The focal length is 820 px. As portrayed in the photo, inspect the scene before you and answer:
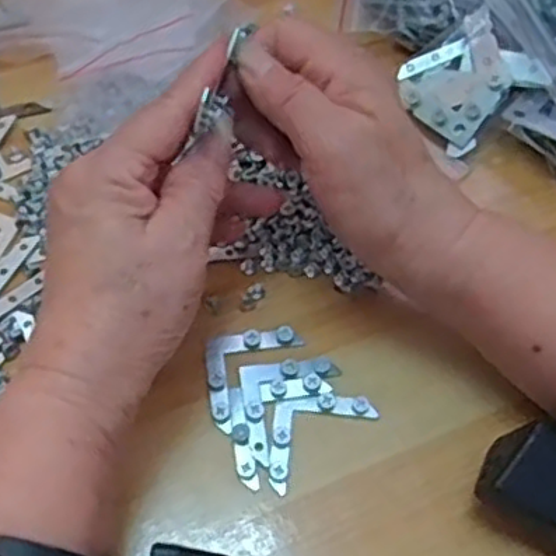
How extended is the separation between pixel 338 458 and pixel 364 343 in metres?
0.05

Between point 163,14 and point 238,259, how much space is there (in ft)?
0.47

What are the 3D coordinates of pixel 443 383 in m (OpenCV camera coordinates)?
(0.070, 0.044, 0.350)

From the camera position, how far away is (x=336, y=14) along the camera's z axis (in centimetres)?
43.8

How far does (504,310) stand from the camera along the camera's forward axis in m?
0.30

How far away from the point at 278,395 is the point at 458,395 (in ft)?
0.25

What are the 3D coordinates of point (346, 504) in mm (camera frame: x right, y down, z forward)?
(27, 88, 322)

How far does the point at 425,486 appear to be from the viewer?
32.9 centimetres

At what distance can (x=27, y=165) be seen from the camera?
0.39m

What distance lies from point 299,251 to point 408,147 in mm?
97

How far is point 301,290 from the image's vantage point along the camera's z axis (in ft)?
1.21

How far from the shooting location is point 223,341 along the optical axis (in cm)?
35.3

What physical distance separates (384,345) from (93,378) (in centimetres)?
14.4

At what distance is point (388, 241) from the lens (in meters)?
0.30

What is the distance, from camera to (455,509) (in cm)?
32.5

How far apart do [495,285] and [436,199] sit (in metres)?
0.04

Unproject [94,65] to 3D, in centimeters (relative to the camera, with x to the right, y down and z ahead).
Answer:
(-9.2, -10.7, 41.2)

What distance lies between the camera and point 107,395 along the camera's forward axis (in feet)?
0.86
